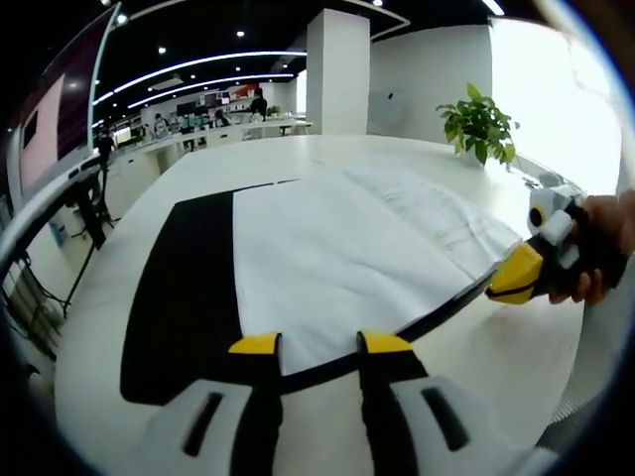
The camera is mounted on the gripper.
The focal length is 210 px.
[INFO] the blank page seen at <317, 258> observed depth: 18 centimeters
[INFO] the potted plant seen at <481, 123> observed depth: 56 centimeters
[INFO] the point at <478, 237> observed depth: 20 centimeters
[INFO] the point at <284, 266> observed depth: 18 centimeters
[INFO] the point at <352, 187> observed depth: 31 centimeters
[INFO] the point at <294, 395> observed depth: 9 centimeters
